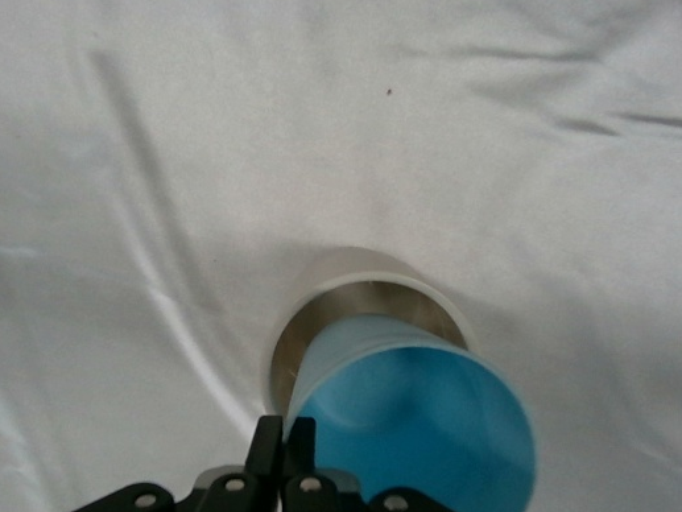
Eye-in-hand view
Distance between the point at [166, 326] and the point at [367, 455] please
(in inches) 5.6 inches
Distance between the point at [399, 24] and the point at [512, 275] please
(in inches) 6.0 inches
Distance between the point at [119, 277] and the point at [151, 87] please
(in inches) 4.2 inches
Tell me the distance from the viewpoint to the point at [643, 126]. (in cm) 28.8 centimetres
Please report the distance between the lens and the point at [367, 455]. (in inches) 8.6 inches
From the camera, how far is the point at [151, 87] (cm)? 27.1 centimetres
